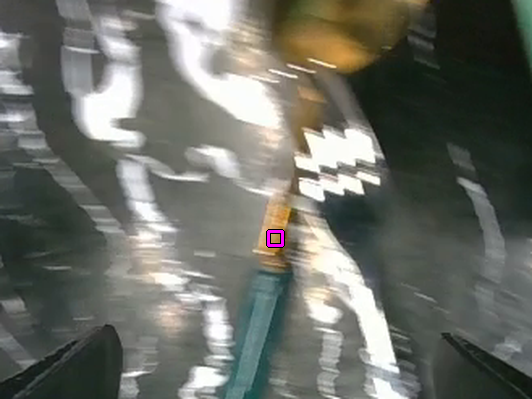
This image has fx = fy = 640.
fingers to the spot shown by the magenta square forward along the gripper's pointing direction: 5.2 centimeters
